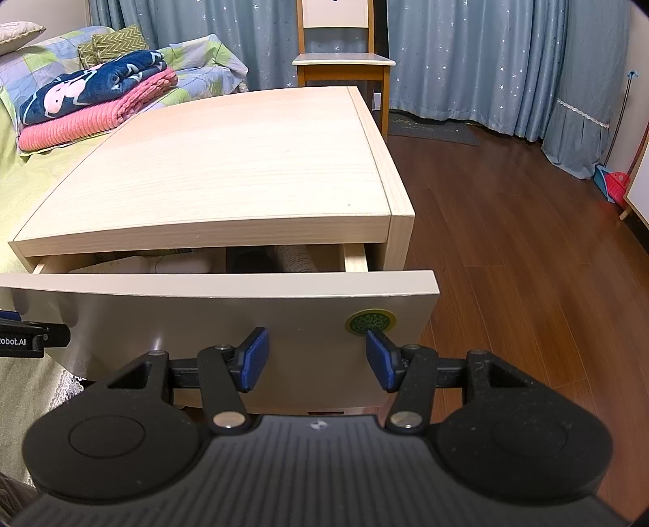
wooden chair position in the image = (343, 61)
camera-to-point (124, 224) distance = 19 centimetres
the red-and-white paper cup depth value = red-and-white paper cup not visible
